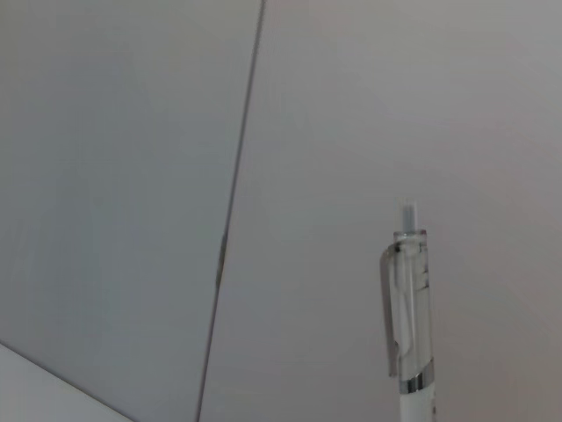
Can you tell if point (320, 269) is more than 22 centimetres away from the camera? Yes
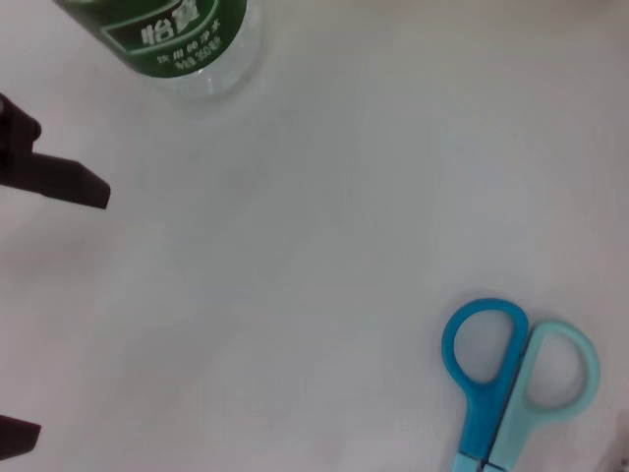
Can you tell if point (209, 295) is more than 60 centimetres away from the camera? No
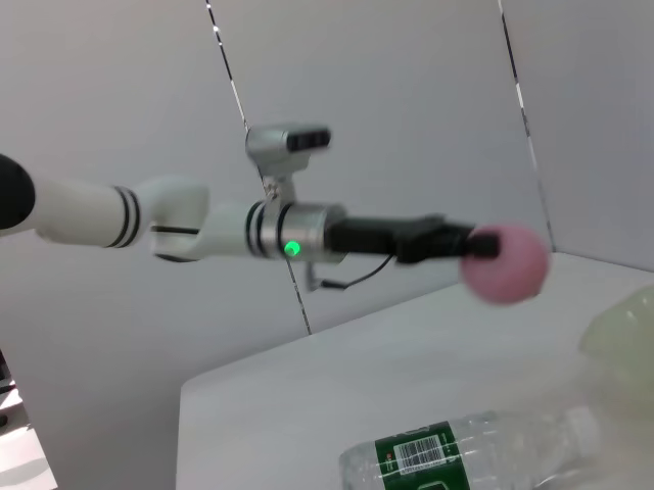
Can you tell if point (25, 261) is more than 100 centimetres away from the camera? No
